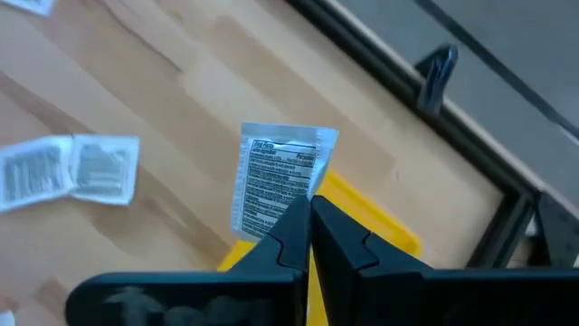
Report the depth value at the packet near column 275, row 181. Answer in a sentence.
From the viewpoint of this photo, the packet near column 275, row 181 is 12.4 centimeters away.
what is distance between the packet near column 275, row 181 and pixel column 107, row 196
Answer in a sentence.
Going straight from the packet near column 275, row 181 to pixel column 107, row 196 covers 18.1 centimeters.
in the picture how much farther away pixel column 508, row 85 is than pixel column 356, row 197
Answer in a sentence.
The distance from the camera to pixel column 508, row 85 exceeds that to pixel column 356, row 197 by 90.3 centimeters.
What distance separates pixel column 127, row 26 from the camera? Answer in a sentence.
The estimated depth of pixel column 127, row 26 from the camera is 26.8 centimeters.
Less than 10 centimeters from the camera: is that where pixel column 43, row 91 is? Yes or no?
No.
Distance of pixel column 107, row 196 from the lens? Answer in a sentence.
The photo places pixel column 107, row 196 at a depth of 23.6 centimeters.
From this vantage point, how far off is pixel column 259, row 24? Answer in a sentence.
From the viewpoint of this photo, pixel column 259, row 24 is 29.3 centimeters away.
